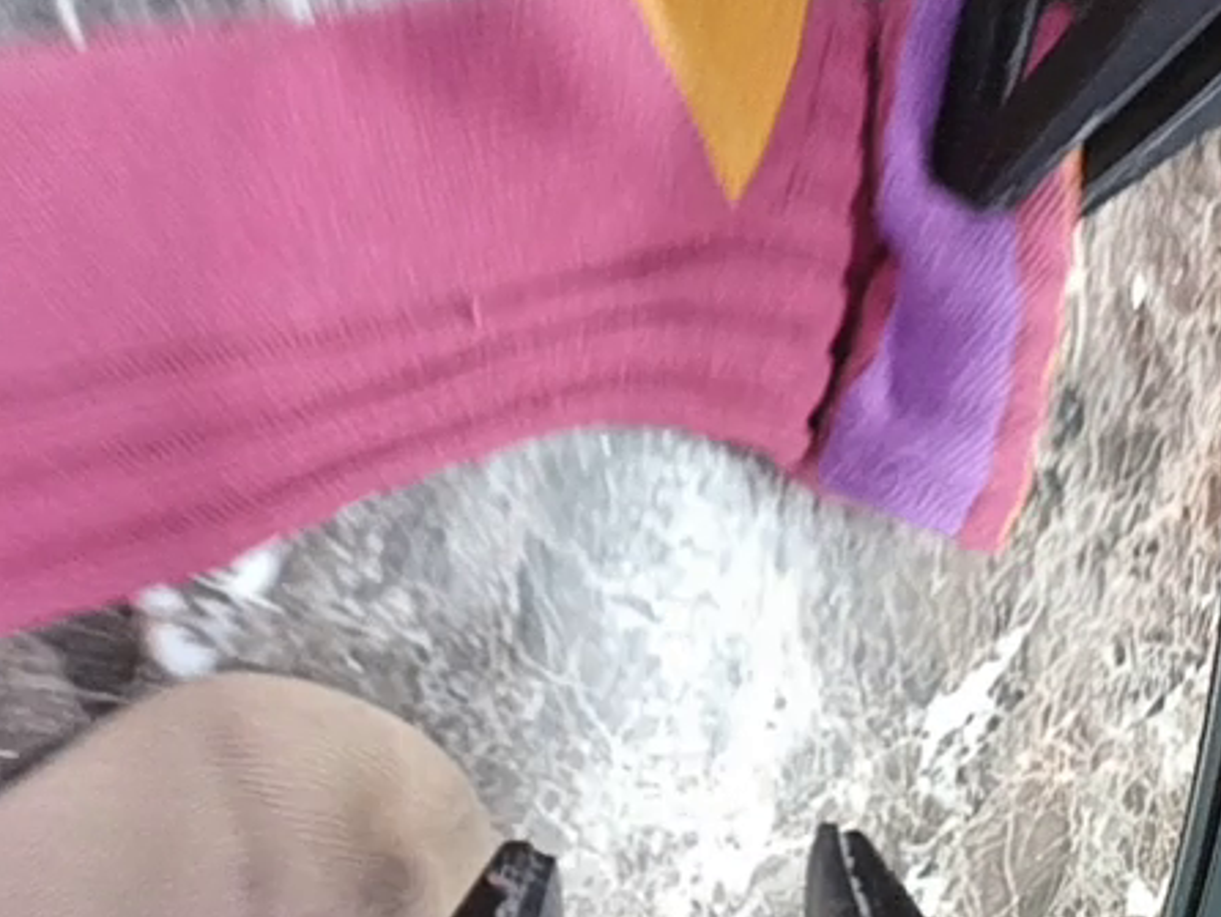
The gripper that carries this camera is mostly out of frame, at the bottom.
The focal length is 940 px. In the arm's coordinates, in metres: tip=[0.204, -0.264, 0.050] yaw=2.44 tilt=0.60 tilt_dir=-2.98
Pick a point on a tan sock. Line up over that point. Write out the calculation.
Tan sock: pixel (245, 855)
Going straight down, the gripper lands at: (568, 751)
Gap right in the picture ≈ -0.050 m
Gap up in the picture ≈ -0.011 m
Picture right, in the arm's axes = (cos(yaw), sin(yaw)) = (cos(2.44), sin(2.44)) = (-0.764, 0.645)
Picture up, in the arm's axes = (-sin(yaw), cos(yaw)) = (-0.645, -0.764)
Move = gap right * picture right + gap up * picture up = -0.050 * (-0.764, 0.645) + (-0.011) * (-0.645, -0.764) = (0.045, -0.024) m
New position = tip + move = (0.204, -0.264) + (0.045, -0.024) = (0.249, -0.288) m
Length of the move = sqrt(0.045^2 + (-0.024)^2) = 0.051 m
Lined up already (within 0.02 m)? 0.051 >= 0.02, so no
